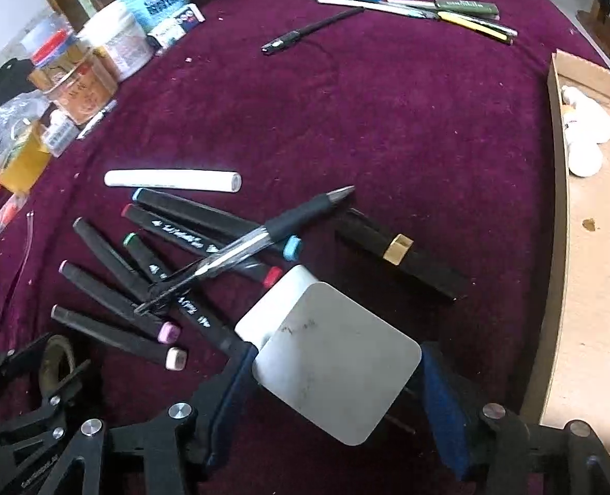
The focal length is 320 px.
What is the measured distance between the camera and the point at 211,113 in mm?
261

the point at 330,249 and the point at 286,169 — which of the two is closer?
the point at 330,249

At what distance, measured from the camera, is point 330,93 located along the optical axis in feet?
0.78

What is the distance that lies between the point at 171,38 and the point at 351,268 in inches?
16.84

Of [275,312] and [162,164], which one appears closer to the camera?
[275,312]

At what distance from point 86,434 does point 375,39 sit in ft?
1.17

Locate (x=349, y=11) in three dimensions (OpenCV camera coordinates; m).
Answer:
(0.045, -0.283, 0.300)

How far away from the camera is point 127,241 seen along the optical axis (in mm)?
203

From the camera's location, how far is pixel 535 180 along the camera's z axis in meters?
0.17

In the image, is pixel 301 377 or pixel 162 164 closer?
pixel 301 377

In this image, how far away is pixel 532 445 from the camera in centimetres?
5.5

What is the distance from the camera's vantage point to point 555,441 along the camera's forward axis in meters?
0.05

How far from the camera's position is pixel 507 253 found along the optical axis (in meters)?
0.15

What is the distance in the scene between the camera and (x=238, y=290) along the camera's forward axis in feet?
0.60

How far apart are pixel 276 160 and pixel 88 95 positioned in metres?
0.30

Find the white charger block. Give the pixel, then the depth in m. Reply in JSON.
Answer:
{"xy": [331, 359], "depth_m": 0.106}

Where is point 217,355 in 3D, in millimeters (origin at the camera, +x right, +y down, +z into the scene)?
(-50, 60, 168)

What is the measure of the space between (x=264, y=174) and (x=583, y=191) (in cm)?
22.2
